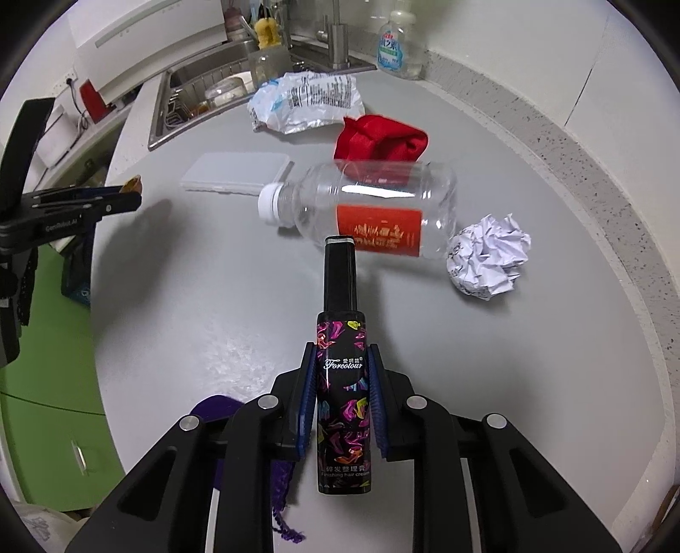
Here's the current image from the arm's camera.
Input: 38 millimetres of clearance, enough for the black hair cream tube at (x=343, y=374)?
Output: yes
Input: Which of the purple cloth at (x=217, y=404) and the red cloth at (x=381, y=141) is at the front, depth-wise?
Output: purple cloth
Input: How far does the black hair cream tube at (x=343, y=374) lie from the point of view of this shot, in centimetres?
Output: 10.3
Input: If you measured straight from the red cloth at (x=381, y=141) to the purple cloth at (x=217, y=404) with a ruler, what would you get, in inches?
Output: 8.0
